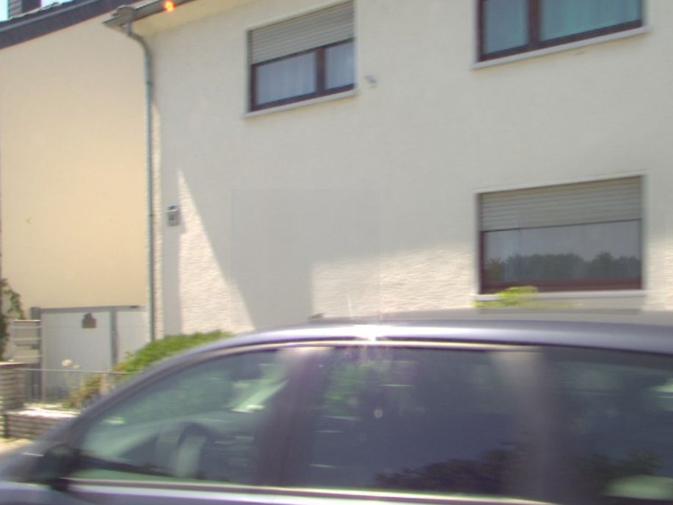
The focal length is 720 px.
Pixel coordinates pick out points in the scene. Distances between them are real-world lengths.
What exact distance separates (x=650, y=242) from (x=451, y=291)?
2413mm

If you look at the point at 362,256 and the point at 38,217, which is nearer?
the point at 362,256

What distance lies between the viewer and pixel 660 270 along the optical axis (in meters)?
7.93

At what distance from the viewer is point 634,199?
8.26 metres

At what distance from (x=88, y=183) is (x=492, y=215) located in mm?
10369

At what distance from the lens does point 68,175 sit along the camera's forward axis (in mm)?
15778

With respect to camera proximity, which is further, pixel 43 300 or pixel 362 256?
pixel 43 300

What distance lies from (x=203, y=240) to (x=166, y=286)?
1.10 metres

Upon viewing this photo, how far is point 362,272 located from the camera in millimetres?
9986

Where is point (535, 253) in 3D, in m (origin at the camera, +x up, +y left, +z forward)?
(-0.02, -2.41, 8.82)

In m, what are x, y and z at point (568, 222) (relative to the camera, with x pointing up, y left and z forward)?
(0.33, -2.74, 8.61)

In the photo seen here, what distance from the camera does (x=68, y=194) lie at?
15723 millimetres

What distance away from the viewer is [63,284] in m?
15.4

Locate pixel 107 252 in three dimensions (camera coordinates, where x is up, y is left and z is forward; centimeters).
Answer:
(-2, 526, 1651)

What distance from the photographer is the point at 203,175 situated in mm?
11795

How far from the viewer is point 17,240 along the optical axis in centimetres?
1455

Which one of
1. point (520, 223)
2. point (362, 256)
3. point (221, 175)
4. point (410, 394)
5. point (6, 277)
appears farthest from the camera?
point (6, 277)

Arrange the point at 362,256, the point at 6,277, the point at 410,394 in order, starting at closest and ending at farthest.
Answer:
the point at 410,394 < the point at 362,256 < the point at 6,277

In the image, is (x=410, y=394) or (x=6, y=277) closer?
(x=410, y=394)

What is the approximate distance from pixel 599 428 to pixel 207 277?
9.36 m

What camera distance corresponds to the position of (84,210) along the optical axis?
16036 mm

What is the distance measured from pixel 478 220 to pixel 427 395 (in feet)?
21.5

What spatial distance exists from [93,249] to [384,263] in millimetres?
8821
